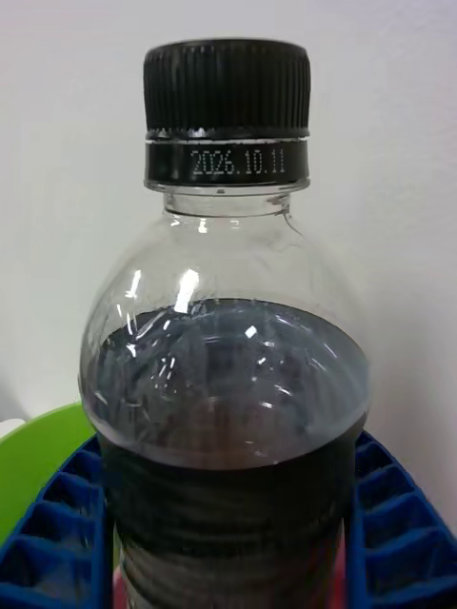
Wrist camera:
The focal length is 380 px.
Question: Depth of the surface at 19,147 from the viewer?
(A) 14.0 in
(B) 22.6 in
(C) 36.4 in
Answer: (A)

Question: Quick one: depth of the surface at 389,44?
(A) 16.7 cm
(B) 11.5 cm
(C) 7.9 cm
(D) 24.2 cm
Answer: (D)

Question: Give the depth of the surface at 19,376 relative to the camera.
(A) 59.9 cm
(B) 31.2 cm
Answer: (A)

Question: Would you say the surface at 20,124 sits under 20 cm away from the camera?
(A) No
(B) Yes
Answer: (A)

